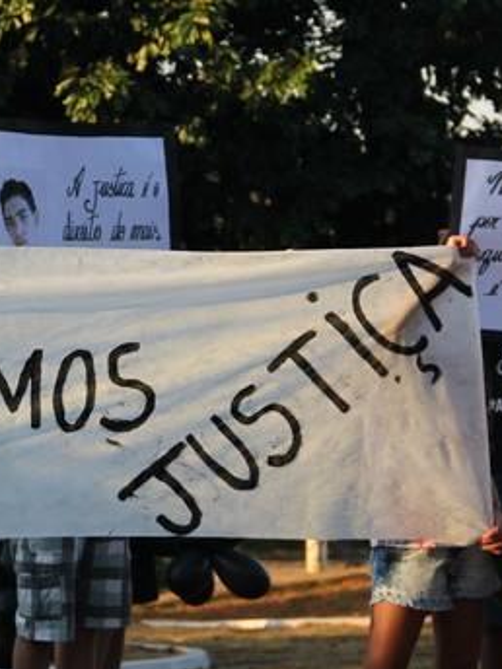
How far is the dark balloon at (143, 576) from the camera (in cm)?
1895.2
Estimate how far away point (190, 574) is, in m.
17.036
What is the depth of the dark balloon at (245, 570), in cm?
1665.8
